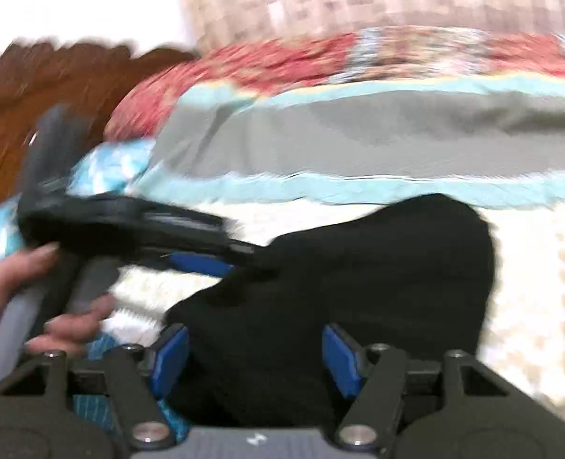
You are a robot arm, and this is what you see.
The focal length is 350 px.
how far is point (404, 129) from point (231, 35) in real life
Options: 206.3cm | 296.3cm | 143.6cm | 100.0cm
100.0cm
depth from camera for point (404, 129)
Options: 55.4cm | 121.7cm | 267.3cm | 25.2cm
55.4cm
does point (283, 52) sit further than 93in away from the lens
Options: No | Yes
No
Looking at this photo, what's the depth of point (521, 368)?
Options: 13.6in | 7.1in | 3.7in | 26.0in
7.1in
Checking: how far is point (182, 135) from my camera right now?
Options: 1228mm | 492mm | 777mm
777mm
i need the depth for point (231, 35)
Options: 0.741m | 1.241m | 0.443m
1.241m
